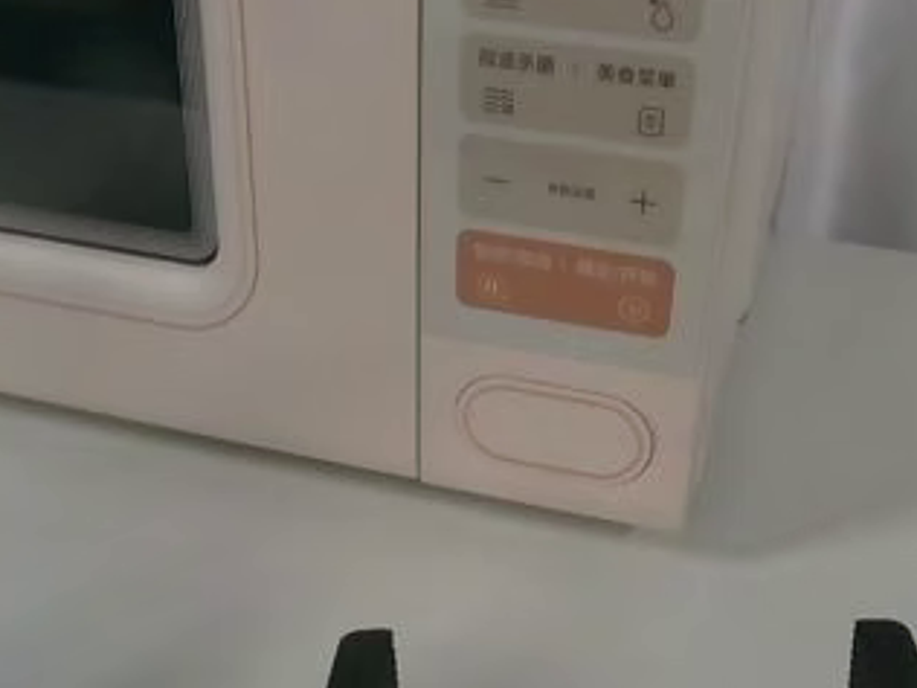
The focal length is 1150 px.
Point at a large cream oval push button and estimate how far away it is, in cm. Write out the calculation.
Location: (529, 425)
Edges: (460, 409), (653, 448)
Apparent size = sqrt((653 - 460)**2 + (448 - 409)**2) = 197 px
Real size ~ 5.7 cm
Depth = focal length * real size / apparent size = 1150 * 5.7 / 197 = 33.3 cm
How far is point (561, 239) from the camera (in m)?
0.300
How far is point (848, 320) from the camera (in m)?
0.488
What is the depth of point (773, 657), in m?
0.311
